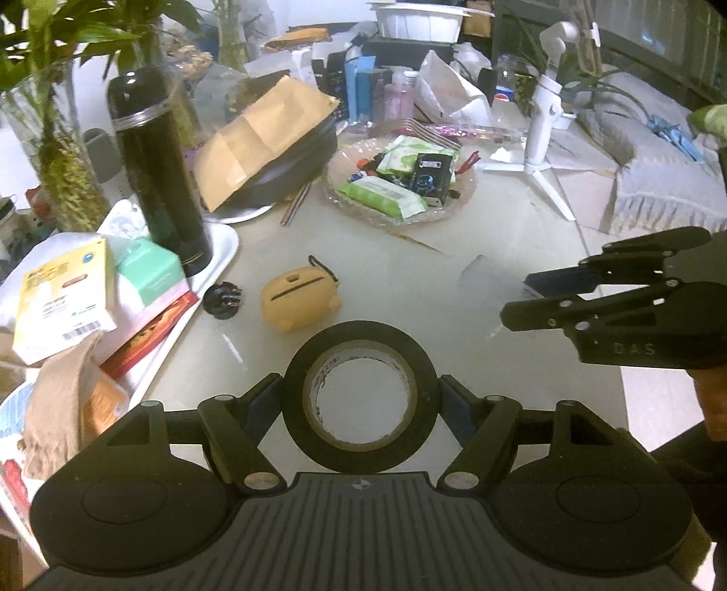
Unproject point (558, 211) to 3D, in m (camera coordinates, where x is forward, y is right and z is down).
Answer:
(0.445, 0.307, -0.142)

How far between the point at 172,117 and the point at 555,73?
543 millimetres

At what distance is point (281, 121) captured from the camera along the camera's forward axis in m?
0.37

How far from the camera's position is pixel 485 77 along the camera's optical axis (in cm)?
76.6

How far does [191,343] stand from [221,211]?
8.30 inches

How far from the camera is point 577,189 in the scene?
40.37 inches

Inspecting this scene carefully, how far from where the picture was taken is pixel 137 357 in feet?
0.89

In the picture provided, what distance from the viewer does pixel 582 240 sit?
40.1 cm

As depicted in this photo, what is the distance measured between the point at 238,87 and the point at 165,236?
0.37 metres

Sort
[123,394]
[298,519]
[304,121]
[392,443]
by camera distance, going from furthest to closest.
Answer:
[304,121] > [123,394] > [392,443] > [298,519]

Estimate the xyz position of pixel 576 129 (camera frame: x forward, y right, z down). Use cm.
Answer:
(124.7, 106.3, -85.2)

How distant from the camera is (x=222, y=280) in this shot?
356mm

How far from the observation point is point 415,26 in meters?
0.57

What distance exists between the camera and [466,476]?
0.06m

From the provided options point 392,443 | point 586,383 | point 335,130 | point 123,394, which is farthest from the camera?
point 335,130

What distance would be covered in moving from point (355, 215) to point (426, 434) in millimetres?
340

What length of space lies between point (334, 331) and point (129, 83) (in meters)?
0.28

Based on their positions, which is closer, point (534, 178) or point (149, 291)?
point (149, 291)

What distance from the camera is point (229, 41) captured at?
49.6 centimetres

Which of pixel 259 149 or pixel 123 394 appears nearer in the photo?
pixel 123 394

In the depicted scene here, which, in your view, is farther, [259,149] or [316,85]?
[316,85]

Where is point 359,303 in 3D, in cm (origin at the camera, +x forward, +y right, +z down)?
(32.9, -0.1, 0.1)

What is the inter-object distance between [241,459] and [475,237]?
0.39 meters
